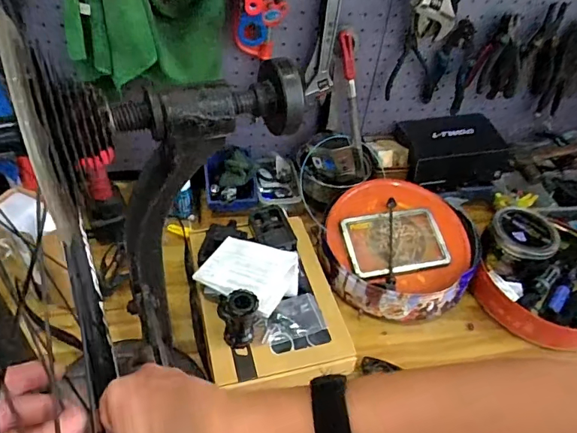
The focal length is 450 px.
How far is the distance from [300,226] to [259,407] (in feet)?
1.956

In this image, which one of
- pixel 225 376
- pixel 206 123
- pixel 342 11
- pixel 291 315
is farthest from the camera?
pixel 342 11

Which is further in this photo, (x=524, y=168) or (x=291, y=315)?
(x=524, y=168)

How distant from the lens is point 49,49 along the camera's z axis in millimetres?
808

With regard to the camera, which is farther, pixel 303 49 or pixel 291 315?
pixel 303 49

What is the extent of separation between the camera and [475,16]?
34.59 inches

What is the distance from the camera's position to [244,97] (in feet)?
1.134

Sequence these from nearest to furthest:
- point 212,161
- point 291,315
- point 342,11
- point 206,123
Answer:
point 206,123 < point 291,315 < point 342,11 < point 212,161

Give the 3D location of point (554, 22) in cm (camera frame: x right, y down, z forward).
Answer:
(51.7, -37.6, 88.2)

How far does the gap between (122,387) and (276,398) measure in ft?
0.350

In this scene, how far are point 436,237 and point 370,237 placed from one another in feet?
0.416

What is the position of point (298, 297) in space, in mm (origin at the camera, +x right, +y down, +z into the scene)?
(17, 137, 768)

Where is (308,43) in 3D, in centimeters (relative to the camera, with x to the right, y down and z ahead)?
(3.8, -33.0, 86.5)

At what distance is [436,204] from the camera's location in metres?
0.904

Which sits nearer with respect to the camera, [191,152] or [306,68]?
[191,152]

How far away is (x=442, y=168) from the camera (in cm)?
98.5

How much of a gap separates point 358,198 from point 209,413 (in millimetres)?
633

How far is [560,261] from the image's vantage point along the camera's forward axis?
91.1cm

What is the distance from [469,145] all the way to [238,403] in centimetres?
87.7

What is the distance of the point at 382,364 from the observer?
750 mm

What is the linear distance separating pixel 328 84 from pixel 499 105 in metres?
0.414

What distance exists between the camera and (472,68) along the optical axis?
913mm

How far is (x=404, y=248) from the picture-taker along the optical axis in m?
0.847
